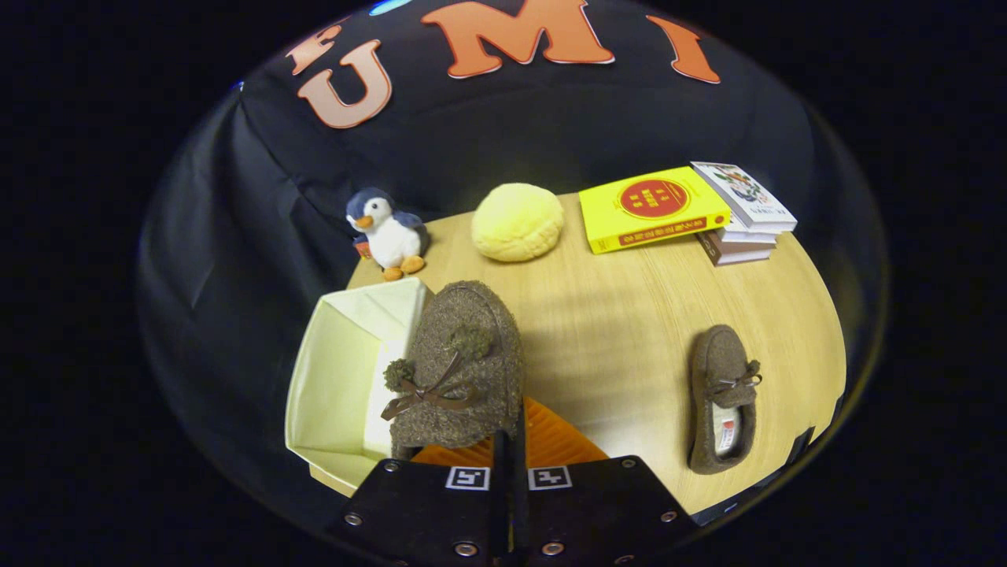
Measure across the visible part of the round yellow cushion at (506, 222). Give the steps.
Real size ≈ 15.2 cm
Opposite edges: (472, 222), (562, 222)
Apparent size = 562 − 472 = 90 px
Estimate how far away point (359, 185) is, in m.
0.654
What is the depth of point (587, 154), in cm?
49.9
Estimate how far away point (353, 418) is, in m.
0.305
